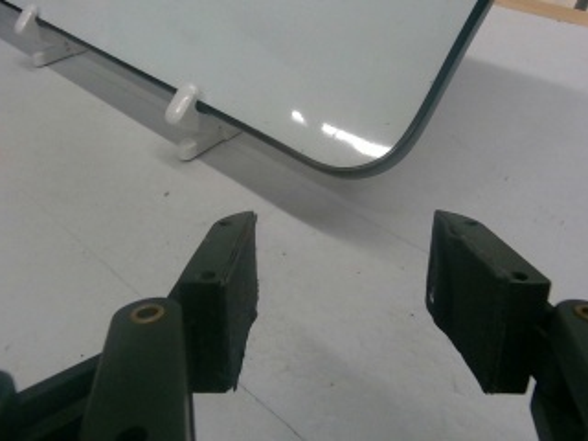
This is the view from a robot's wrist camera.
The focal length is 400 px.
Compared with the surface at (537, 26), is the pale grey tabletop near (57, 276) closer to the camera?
Yes.
